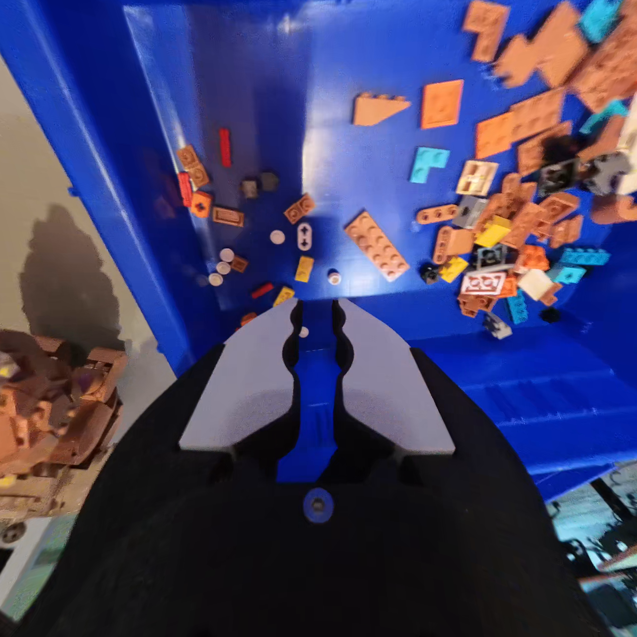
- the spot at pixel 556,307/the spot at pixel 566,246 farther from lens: the spot at pixel 556,307
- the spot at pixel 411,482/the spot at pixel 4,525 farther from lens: the spot at pixel 4,525
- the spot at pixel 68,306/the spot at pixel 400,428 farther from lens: the spot at pixel 68,306
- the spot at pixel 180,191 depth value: 5.2 inches
